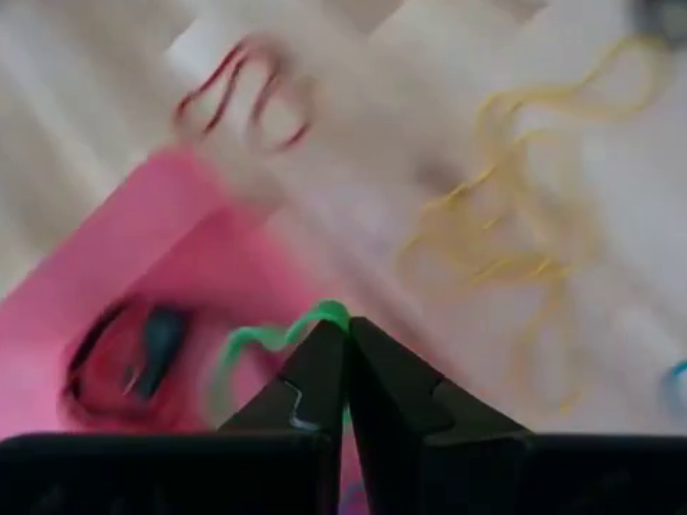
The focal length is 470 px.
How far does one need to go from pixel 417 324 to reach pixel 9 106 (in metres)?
0.350

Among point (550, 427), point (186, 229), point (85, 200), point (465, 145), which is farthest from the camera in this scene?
point (85, 200)

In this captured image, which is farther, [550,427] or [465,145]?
[465,145]

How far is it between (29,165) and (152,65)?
0.396 ft

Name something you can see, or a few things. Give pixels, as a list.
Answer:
- green band [265, 339]

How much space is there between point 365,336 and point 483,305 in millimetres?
176

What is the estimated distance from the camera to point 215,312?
282 millimetres

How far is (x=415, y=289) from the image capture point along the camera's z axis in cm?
26.2

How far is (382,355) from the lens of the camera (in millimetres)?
84

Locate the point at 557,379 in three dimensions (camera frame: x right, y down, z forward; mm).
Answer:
(108, 62, 242)

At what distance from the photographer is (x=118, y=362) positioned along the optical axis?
28.4 cm

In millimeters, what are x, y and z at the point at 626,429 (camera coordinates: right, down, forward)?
(137, 84, 233)

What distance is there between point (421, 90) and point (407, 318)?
135 mm

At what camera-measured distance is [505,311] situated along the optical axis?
252mm

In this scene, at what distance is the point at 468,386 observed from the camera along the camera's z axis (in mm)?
249

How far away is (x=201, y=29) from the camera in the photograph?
1.041 ft

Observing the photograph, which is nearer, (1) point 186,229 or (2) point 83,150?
(1) point 186,229

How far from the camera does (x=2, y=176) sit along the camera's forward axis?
1.094 feet
